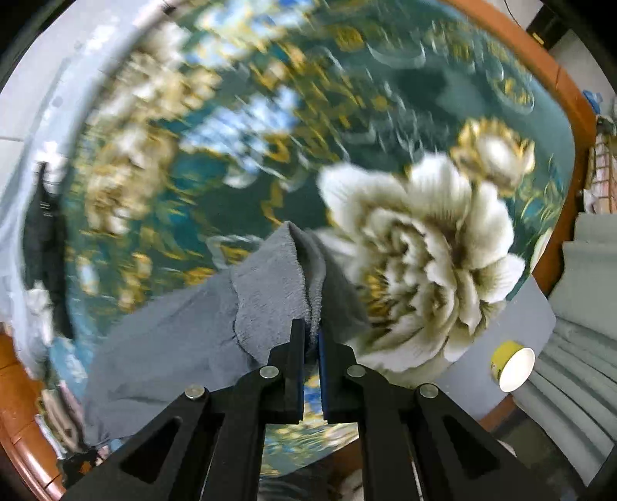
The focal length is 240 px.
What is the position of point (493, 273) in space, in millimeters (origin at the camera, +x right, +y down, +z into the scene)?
(183, 12, 182)

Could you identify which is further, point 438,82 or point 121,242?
point 121,242

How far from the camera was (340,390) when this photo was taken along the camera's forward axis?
7.1cm

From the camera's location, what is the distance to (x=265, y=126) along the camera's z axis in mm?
201

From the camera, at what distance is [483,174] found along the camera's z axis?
17.0cm

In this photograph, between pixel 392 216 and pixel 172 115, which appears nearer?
pixel 392 216

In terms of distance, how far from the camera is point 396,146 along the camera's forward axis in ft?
0.60

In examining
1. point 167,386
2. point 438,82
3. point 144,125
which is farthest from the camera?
point 144,125

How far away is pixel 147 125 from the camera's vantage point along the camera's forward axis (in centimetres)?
22.9

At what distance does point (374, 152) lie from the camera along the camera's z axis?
0.19 meters

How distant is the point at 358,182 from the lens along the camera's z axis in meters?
0.19

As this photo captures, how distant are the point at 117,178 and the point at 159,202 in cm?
11.7

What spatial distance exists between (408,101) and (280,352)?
231 millimetres

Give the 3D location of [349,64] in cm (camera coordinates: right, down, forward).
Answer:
(4.2, -20.2, 17.6)

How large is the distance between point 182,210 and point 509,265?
0.35 m

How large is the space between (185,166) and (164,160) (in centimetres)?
3.9

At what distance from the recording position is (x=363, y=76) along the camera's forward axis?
0.578 ft
